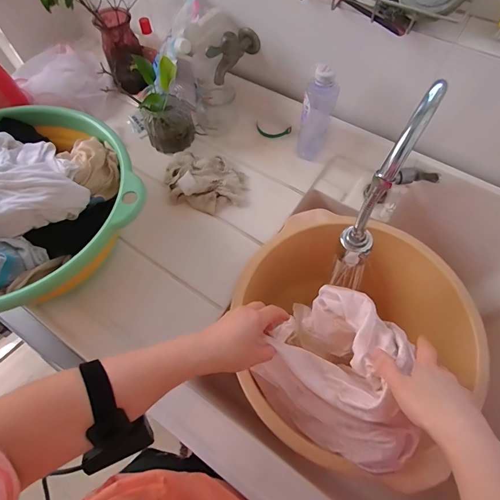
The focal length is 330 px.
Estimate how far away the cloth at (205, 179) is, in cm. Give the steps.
Edge pixels: (163, 183), (246, 183)
Real size ≈ 15.6 cm
Size in pixels = 246 - 163 = 83 px
Distance = focal length × real size / size in pixels = 330 × 15.6 / 83 = 62.0 cm
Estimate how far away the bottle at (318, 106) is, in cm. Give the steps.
Edge pixels: (328, 66), (301, 158)
Real size ≈ 17.3 cm
Size in pixels = √((328 - 301)² + (158 - 66)²) = 96 px
Distance = focal length × real size / size in pixels = 330 × 17.3 / 96 = 59.5 cm
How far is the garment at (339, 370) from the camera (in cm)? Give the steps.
Edge pixels: (274, 329), (415, 451)
Real size ≈ 25.7 cm
Size in pixels = √((415 - 274)² + (451 - 329)²) = 186 px
Distance = focal length × real size / size in pixels = 330 × 25.7 / 186 = 45.6 cm
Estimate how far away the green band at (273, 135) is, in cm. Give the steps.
Edge pixels: (256, 128), (291, 131)
Real size ≈ 7.6 cm
Size in pixels = √((291 - 256)² + (131 - 128)²) = 35 px
Distance = focal length × real size / size in pixels = 330 × 7.6 / 35 = 71.7 cm
